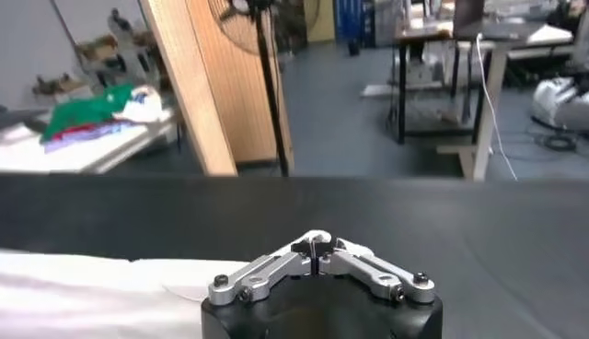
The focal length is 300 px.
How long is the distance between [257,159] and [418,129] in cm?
127.6

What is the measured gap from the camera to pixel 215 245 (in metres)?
0.40

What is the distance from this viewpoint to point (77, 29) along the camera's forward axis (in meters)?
3.43

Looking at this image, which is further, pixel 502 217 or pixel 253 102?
pixel 253 102

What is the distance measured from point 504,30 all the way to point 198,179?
130.1 cm

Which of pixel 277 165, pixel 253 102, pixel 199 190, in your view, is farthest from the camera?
pixel 277 165

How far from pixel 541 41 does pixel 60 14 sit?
428.3 centimetres

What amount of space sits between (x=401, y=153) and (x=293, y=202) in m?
1.84

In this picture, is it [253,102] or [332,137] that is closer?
[253,102]

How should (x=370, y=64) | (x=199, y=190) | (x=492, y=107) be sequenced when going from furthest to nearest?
(x=370, y=64) > (x=492, y=107) > (x=199, y=190)

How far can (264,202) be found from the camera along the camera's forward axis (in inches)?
18.06

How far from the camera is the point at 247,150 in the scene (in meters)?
2.08

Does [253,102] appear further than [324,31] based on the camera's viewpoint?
No

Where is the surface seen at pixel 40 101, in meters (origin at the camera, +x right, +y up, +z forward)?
(-2.486, 0.702, 2.924)

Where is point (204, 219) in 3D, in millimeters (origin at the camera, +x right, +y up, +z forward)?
(-135, -67, 446)

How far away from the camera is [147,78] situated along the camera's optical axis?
8.628 feet

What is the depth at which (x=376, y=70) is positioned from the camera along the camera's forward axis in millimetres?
4111

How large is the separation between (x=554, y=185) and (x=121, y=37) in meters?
2.97

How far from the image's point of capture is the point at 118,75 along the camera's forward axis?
2.51 metres

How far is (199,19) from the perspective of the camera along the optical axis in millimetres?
1642

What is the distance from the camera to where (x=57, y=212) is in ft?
1.74

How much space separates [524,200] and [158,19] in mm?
1014

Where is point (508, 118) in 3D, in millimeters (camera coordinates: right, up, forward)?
(1651, 432, 2338)
